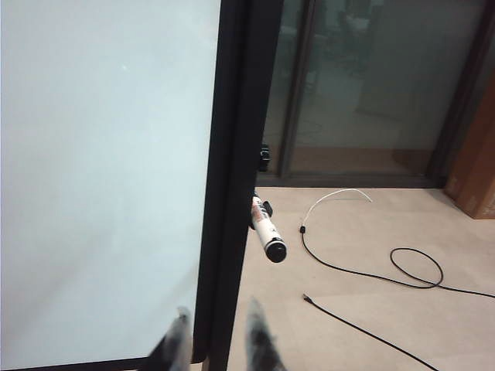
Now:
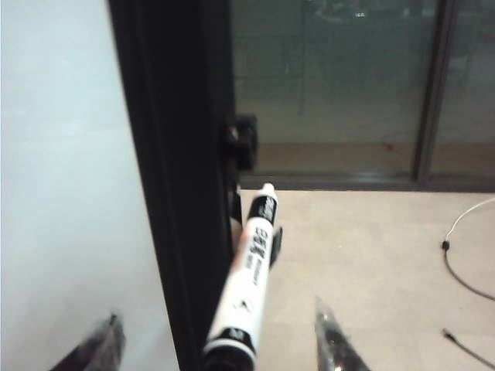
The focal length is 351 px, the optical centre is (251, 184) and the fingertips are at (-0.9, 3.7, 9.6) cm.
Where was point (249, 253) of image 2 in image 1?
[261, 212]
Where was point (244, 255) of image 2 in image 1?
[260, 213]
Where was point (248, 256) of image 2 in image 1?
[262, 213]
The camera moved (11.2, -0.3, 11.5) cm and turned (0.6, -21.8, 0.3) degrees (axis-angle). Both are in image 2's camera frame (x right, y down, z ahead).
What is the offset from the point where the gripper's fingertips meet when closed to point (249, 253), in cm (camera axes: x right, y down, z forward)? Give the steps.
Match in image 1: (261, 212)
Lens distortion: small
Without the rotation = (261, 212) rotated by (-0.6, 21.8, -0.3) degrees = (403, 218)
Parallax in x = 403 − 249 = 154 px
Pixels from centre = 403 − 251 = 152 px
Depth = (focal length × move right − pixels from centre × move ahead) / parallax = (351 × 11.2 − 152 × 11.5) / 154 = (3931.2 − 1748) / 154 = 2183.2 / 154 = 14.2 cm
Right of the camera = (x − centre x) × depth / focal length = (249 − 251) × 14.2 / 351 = -0.1 cm
Down from the camera = (y − centre y) × depth / focal length = (253 − 184) × 14.2 / 351 = 2.8 cm
Offset = (right, down, depth) − fingertips = (-0.1, 2.8, 14.2) − (-0.9, 3.7, 9.6) = (0.8, -0.9, 4.6) cm
Between the fingers? no
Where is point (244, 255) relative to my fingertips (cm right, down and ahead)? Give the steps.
Match in image 1: (260, 213)
Lens distortion: small
Without the rotation = (260, 213) rotated by (-0.6, 21.8, -0.3) degrees = (402, 219)
Parallax in x = 402 − 244 = 158 px
Pixels from centre = 402 − 251 = 151 px
Depth = (focal length × move right − pixels from centre × move ahead) / parallax = (351 × 11.2 − 151 × 11.5) / 158 = (3931.2 − 1736.5) / 158 = 2194.7 / 158 = 13.9 cm
Right of the camera = (x − centre x) × depth / focal length = (244 − 251) × 13.9 / 351 = -0.3 cm
Down from the camera = (y − centre y) × depth / focal length = (255 − 184) × 13.9 / 351 = 2.8 cm
Offset = (right, down, depth) − fingertips = (-0.3, 2.8, 13.9) − (-0.9, 3.7, 9.6) = (0.6, -0.9, 4.3) cm
Between the fingers? no
